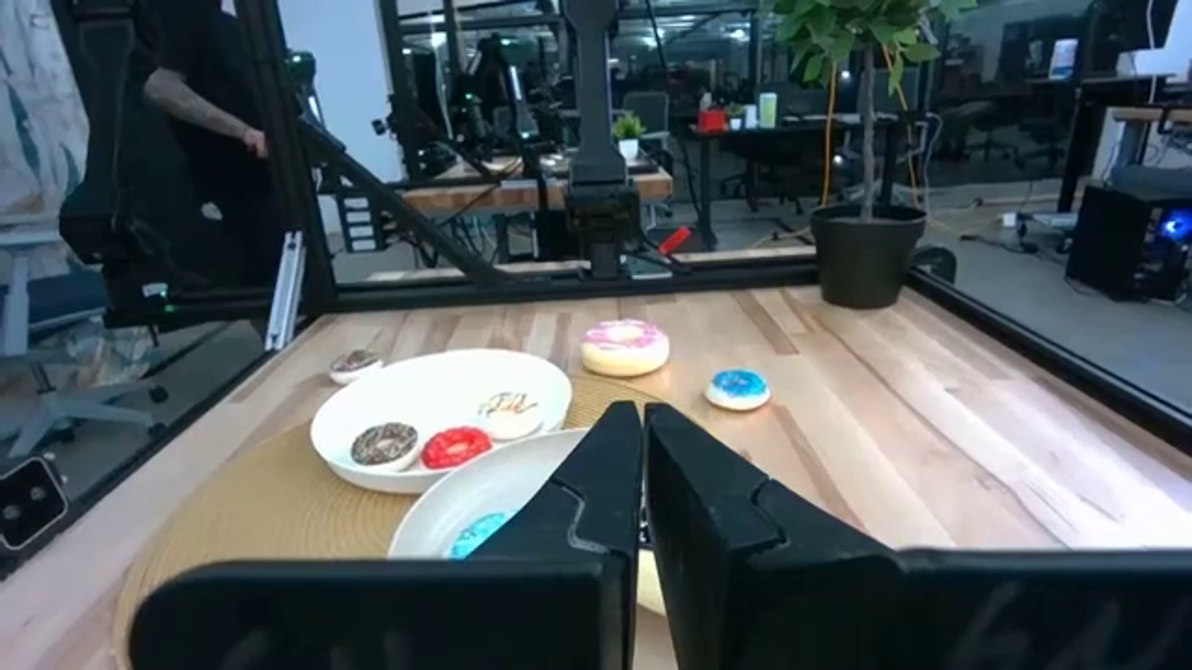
Input: Camera distance of the pink donut at pixel (626, 345), in inches? Return JSON.
Output: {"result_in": 21.4}
Input: the pink donut at pixel (626, 345) how wide
Answer in inches. Return JSON.
Output: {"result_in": 3.0}
Input: Is it the red mini donut at pixel (457, 445) or the blue-iced donut at pixel (738, 389) that's closer to the camera? Return JSON.
Output: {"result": "red mini donut"}
